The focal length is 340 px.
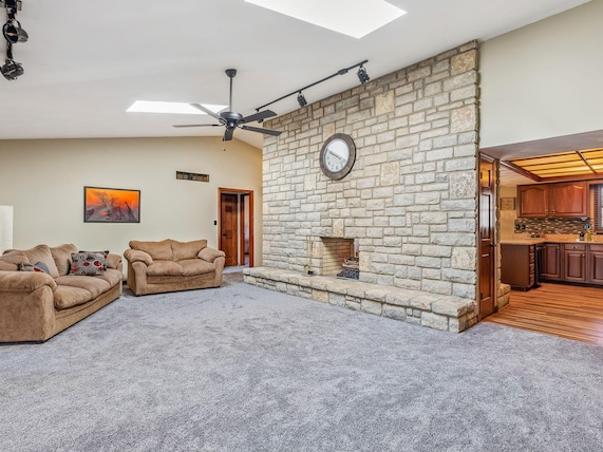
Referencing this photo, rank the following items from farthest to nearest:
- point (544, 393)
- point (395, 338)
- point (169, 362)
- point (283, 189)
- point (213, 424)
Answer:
point (283, 189)
point (395, 338)
point (169, 362)
point (544, 393)
point (213, 424)

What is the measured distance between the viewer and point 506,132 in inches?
137

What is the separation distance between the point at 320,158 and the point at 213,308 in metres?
2.76

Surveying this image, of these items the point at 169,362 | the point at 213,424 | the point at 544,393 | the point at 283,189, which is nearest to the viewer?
the point at 213,424

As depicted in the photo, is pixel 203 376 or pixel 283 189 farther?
pixel 283 189

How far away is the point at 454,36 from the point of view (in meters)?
3.46

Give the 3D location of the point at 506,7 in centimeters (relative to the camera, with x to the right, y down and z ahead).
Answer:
(178, -190, 299)

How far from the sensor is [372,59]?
3867 millimetres

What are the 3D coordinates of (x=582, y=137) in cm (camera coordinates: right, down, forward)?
(261, -82, 321)

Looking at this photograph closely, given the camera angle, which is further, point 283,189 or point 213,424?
point 283,189

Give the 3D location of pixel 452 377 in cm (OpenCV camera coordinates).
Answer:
(106, 106, 240)

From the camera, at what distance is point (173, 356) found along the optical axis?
9.00 feet

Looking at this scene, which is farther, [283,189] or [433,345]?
[283,189]

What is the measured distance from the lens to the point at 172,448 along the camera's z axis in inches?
63.1

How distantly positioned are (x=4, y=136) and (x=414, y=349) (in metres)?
6.42

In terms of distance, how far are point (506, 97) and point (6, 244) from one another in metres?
6.75

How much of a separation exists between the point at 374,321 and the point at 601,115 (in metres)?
2.78

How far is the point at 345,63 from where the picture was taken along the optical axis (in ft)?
12.9

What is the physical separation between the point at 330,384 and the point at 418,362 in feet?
2.70

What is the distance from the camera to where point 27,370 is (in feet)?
8.11

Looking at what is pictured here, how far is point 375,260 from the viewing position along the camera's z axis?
4.57m

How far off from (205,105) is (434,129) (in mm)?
3177

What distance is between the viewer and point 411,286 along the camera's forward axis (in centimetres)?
416
